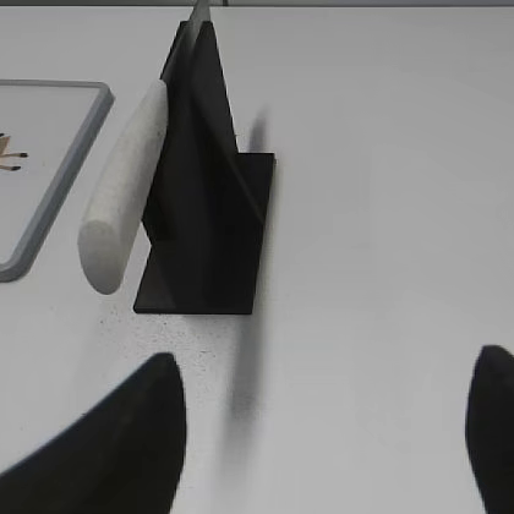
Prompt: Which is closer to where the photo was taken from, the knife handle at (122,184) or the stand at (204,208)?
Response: The knife handle

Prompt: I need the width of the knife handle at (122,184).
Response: 23 mm

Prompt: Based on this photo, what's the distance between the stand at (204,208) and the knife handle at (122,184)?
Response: 116 mm

